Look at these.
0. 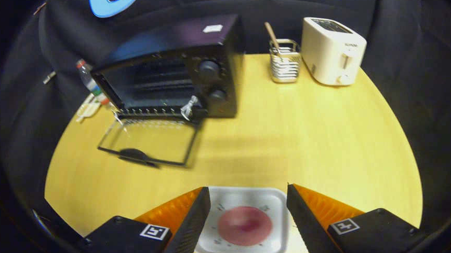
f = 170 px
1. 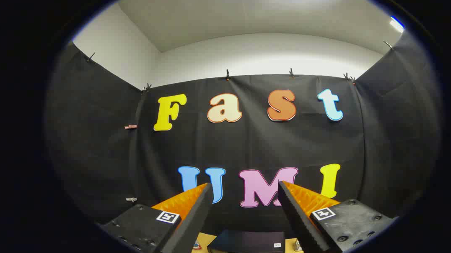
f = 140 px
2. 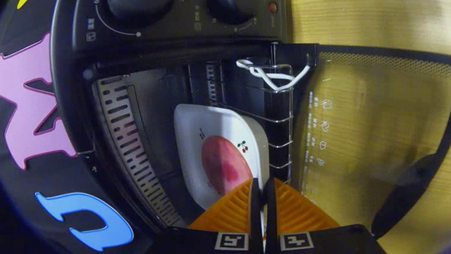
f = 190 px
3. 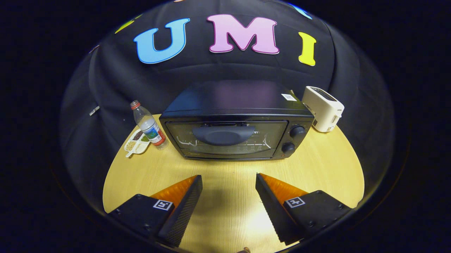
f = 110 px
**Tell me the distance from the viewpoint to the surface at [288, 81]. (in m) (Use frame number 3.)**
Approx. 0.602m

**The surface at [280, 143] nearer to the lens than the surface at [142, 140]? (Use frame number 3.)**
Yes

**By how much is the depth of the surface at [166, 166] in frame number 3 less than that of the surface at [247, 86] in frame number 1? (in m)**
0.597m

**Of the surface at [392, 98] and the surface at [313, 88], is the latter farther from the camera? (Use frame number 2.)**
Yes

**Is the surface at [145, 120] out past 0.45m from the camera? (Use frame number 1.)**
Yes

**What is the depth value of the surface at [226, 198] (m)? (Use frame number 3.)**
Approx. 0.228m

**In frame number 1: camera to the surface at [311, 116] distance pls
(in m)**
Approx. 0.713m

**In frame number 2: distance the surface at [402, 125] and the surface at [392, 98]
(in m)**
Approx. 0.028m

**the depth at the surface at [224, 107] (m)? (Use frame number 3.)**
Approx. 0.197m

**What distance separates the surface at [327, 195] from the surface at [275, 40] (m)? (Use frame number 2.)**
Approx. 0.192m

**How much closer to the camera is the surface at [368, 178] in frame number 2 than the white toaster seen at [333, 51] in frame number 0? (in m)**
0.163m

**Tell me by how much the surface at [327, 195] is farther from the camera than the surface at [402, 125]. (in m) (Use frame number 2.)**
Approx. 0.077m

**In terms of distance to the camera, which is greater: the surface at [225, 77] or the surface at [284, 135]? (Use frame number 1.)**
The surface at [225, 77]

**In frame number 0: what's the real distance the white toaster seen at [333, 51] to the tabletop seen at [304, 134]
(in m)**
Approx. 0.242m

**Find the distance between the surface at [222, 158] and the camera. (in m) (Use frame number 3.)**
Approx. 0.284m

